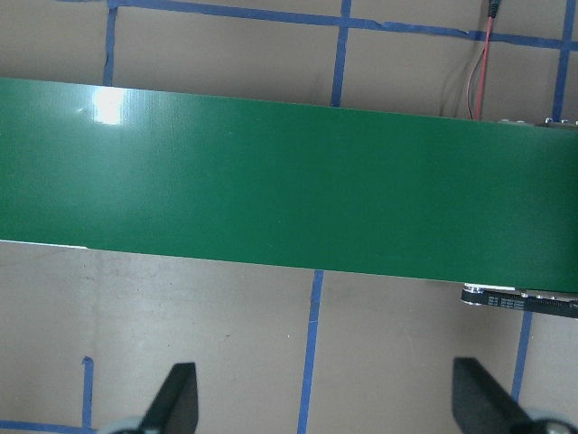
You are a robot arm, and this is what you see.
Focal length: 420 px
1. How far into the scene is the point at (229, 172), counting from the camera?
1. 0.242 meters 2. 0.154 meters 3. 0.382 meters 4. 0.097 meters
3
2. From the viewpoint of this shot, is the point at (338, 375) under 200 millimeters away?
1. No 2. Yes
1
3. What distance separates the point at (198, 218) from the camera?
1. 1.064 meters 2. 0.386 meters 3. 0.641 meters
2
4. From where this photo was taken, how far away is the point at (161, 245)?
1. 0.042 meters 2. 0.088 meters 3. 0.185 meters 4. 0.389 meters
4
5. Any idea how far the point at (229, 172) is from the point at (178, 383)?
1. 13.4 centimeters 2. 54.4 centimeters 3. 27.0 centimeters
3
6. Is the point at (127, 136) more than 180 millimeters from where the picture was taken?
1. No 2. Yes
2
